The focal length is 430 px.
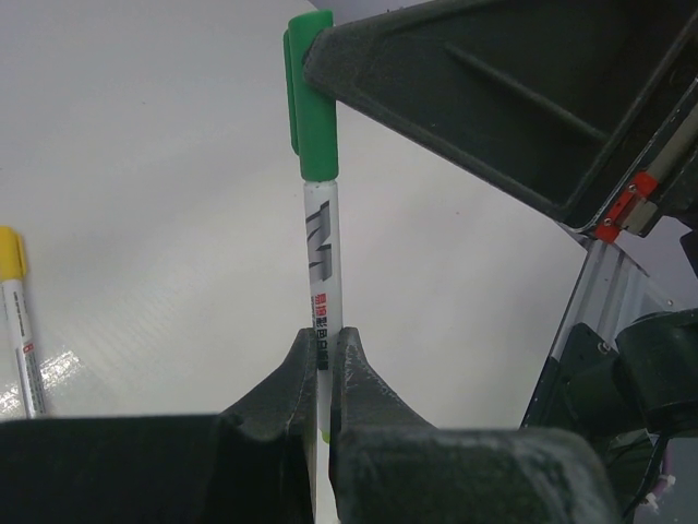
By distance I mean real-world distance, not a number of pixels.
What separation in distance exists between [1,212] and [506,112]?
1.102ft

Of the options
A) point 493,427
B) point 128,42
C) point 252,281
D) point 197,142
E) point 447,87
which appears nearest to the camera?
point 447,87

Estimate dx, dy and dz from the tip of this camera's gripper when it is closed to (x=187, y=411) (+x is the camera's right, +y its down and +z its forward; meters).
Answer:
(-0.101, 0.070, 0.128)

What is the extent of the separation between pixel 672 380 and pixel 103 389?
391 mm

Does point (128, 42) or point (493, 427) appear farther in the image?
point (128, 42)

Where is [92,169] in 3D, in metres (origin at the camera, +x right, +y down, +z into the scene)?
(-0.209, -0.077, 0.335)

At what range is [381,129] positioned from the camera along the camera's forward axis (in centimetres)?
52.5

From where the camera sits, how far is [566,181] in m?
0.116

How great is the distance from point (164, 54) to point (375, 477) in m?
0.508

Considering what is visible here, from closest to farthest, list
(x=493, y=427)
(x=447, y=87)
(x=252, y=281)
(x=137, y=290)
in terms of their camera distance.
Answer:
1. (x=447, y=87)
2. (x=137, y=290)
3. (x=252, y=281)
4. (x=493, y=427)

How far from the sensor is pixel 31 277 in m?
0.277

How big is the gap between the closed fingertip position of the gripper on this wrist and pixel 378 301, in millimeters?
241

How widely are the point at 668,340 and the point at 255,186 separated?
1.193 ft

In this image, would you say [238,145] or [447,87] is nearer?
[447,87]

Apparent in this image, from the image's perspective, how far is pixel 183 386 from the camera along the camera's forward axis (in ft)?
0.926

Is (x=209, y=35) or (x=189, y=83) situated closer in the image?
(x=189, y=83)

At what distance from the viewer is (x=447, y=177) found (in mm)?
533

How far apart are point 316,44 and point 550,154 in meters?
0.069

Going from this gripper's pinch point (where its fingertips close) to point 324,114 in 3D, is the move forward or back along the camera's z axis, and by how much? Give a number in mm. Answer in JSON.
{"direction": "back", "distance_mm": 36}

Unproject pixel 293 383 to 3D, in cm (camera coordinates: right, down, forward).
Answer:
(-1.3, 2.6, 9.4)

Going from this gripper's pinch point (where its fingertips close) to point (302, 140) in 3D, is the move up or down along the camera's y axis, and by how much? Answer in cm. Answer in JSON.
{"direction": "up", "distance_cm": 5.9}

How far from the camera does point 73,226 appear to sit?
30.6cm

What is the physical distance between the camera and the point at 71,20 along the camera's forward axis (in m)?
0.407

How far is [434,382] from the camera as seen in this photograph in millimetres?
367

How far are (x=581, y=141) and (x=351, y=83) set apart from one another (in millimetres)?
64

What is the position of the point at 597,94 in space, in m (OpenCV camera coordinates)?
(0.065, -0.046, 0.113)

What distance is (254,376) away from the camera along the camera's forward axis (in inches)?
12.04
